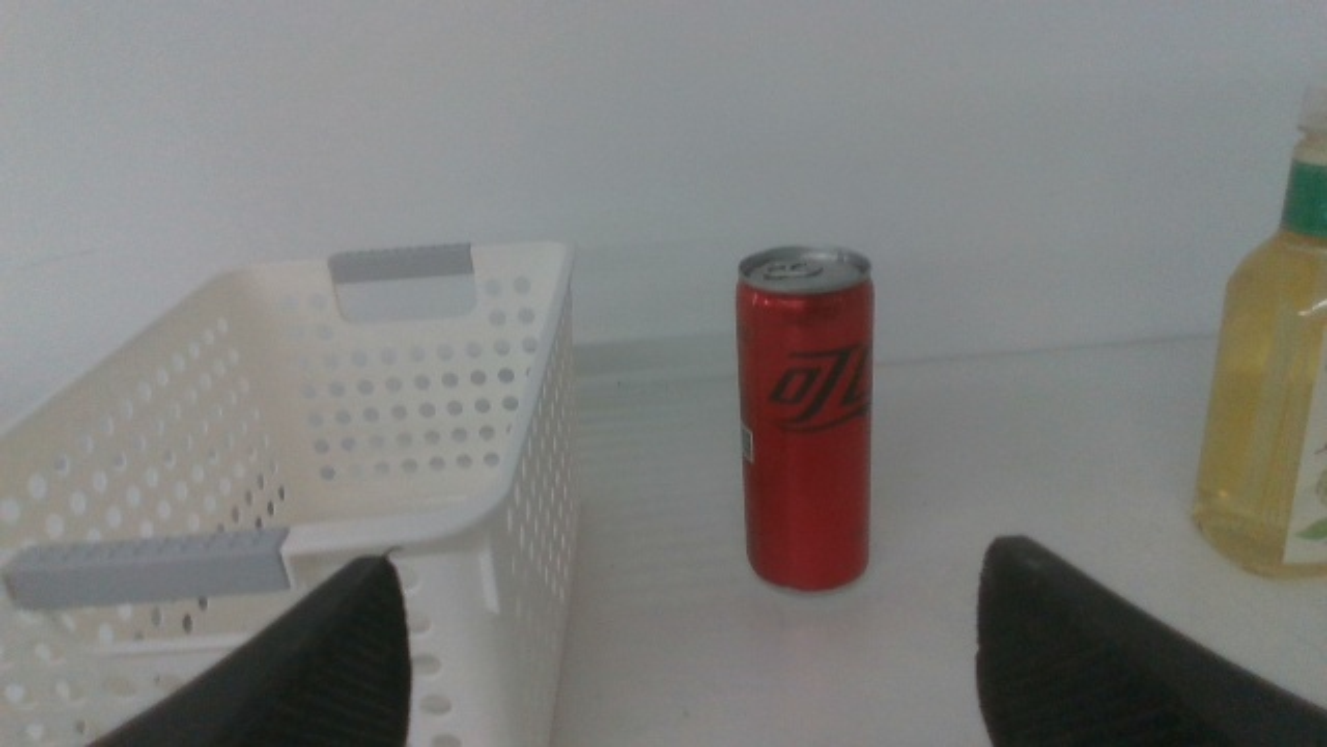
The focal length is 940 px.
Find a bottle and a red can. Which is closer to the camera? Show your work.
Bottle: at (1259, 507), depth ≈ 39.8 cm
Red can: at (803, 287), depth ≈ 35.8 cm
Compare the depths: 35.8 < 39.8
Closer to the camera: red can
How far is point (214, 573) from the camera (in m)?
0.240
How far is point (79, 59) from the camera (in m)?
0.549
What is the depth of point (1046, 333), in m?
0.634
